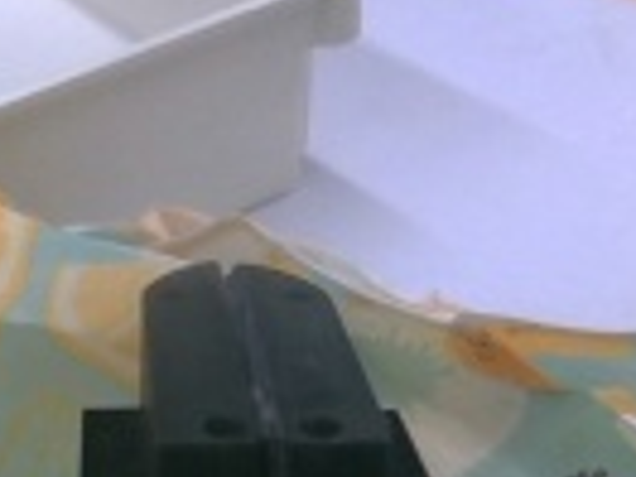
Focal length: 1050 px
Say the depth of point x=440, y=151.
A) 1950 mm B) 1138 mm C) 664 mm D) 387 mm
D
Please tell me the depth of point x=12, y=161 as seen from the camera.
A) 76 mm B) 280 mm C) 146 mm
B
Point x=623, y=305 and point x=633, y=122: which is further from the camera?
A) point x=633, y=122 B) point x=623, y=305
A
